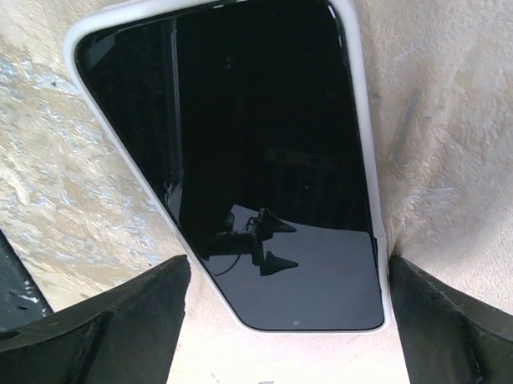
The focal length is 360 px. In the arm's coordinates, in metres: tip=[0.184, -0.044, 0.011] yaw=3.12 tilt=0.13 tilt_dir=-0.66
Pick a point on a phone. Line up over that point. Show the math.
Phone: at (220, 83)
Where the gripper would land: (288, 262)
Gap right in the image ≈ -0.018 m
Gap up in the image ≈ 0.076 m
Image right, in the arm's axes = (cos(yaw), sin(yaw)) = (cos(3.12), sin(3.12)) = (-1.000, 0.022)
Image up, in the arm's axes = (-sin(yaw), cos(yaw)) = (-0.022, -1.000)
Move = gap right × image right + gap up × image up = -0.018 × (-1.000, 0.022) + 0.076 × (-0.022, -1.000) = (0.016, -0.076) m
Goal = tip + move = (0.184, -0.044) + (0.016, -0.076) = (0.200, -0.120) m
Length of the move = √(0.016² + (-0.076)²) = 0.078 m
Lined up to begin with (within 0.02 m)? 0.078 ≥ 0.02, so no
